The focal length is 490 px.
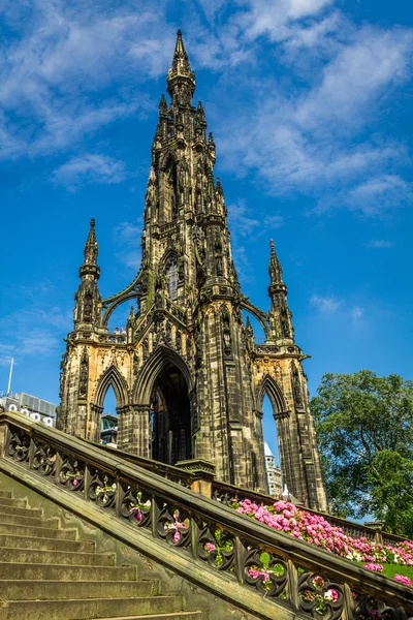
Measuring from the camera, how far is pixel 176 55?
4416 cm

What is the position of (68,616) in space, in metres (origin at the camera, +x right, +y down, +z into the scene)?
(-1.13, 2.51, 4.00)

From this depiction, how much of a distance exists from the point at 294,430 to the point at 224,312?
8111 mm

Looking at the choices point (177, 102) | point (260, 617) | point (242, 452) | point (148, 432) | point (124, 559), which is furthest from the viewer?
point (177, 102)

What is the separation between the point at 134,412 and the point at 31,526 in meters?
21.6

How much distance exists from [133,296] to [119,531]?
87.3 feet

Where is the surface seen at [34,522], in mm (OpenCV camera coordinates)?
(-2120, 2617, 6016)

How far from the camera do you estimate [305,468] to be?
25.9 meters

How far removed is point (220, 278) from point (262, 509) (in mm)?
15740

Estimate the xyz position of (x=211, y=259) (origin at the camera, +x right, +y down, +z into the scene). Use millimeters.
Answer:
(253, -2725, 26547)

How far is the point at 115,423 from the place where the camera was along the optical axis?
7644 centimetres

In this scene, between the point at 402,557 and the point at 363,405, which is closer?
the point at 402,557

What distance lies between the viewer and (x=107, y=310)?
3006cm

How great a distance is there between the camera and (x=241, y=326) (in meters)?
26.3

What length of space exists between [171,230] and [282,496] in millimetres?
19027

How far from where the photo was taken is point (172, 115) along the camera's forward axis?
39750 millimetres

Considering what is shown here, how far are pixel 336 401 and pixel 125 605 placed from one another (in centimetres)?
3533

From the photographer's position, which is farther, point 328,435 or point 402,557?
point 328,435

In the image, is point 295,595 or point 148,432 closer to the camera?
point 295,595

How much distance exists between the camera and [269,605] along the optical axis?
450 cm

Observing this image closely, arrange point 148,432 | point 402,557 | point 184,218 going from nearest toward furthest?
point 402,557, point 148,432, point 184,218

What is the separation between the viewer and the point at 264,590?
464 cm

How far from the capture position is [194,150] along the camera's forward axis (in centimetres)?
3675
